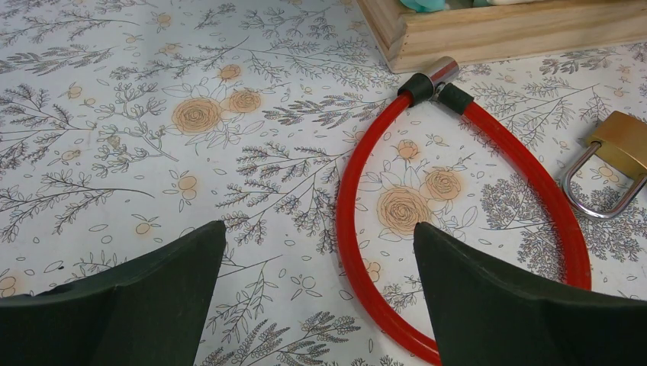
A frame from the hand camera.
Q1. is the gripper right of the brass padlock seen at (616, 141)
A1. No

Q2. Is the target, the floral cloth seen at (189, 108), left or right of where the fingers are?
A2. left

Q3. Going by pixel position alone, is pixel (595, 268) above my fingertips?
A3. No

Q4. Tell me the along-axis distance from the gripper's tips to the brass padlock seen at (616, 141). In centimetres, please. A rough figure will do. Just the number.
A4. 12

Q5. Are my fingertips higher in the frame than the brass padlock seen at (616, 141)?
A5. No

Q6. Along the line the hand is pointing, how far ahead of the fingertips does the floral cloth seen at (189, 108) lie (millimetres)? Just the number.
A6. 143

